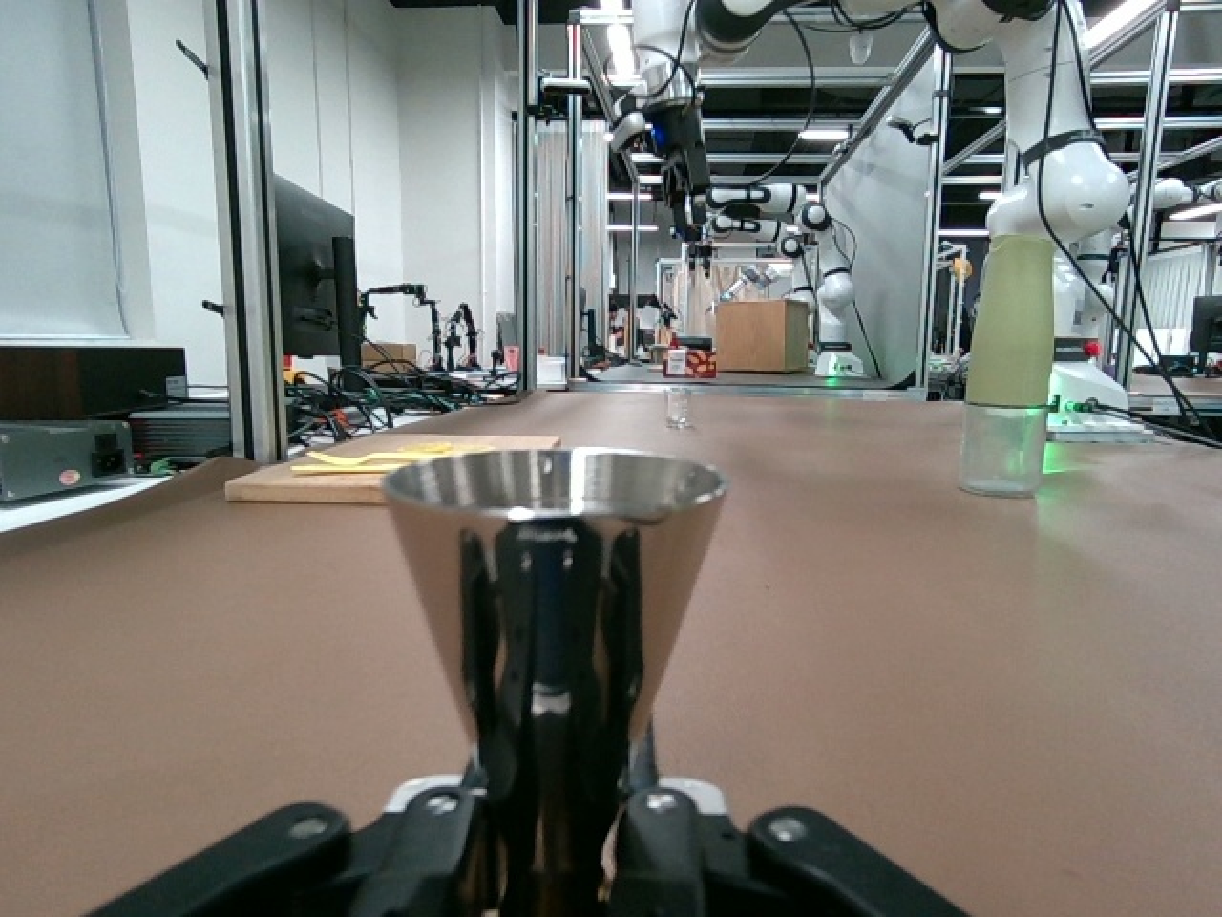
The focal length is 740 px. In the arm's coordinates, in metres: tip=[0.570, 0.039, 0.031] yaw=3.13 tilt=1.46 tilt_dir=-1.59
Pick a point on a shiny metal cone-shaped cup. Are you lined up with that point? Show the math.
Shiny metal cone-shaped cup: pixel (554, 562)
Going straight down, the gripper lands: below the picture
Offset right in the picture ≈ 0.003 m
Offset up in the picture ≈ -0.055 m (measured parallel to the ground, though from here the point appears above the landing spot)
Picture right, in the arm's axes = (cos(yaw), sin(yaw)) = (cos(3.13), sin(3.13)) = (-1.000, 0.012)
Picture up, in the arm's axes = (-sin(yaw), cos(yaw)) = (-0.012, -1.000)
Move = offset right × picture right + offset up × picture up = 0.003 × (-1.000, 0.012) + (-0.055) × (-0.012, -1.000) = (-0.002, 0.055) m
Goal = tip + move = (0.570, 0.039) + (-0.002, 0.055) = (0.568, 0.094) m
Length of the move = √((-0.002)² + 0.055²) = 0.055 m
Lined up (within 0.02 m)? 0.055 ≥ 0.02, so no
